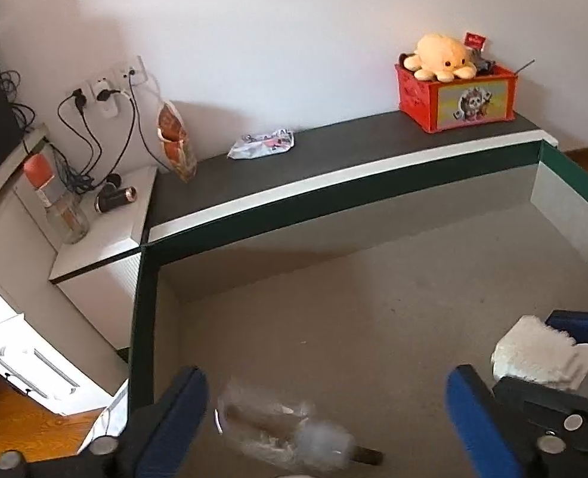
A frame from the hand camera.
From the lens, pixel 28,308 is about 27.5 in away.
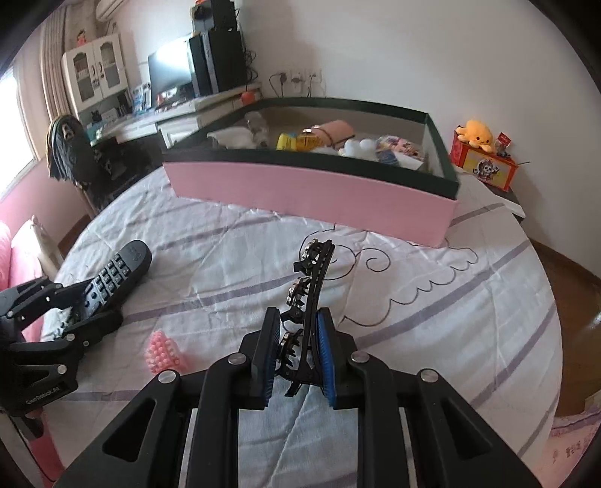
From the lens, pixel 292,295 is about 4.9 in away.
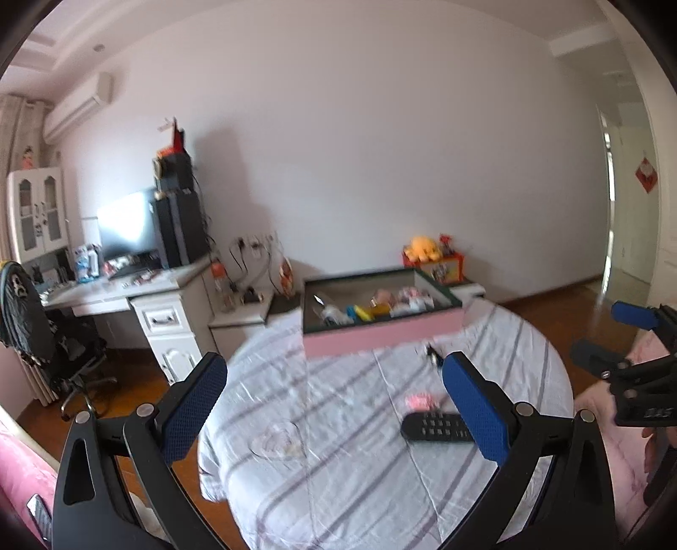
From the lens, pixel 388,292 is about 20.2 in away.
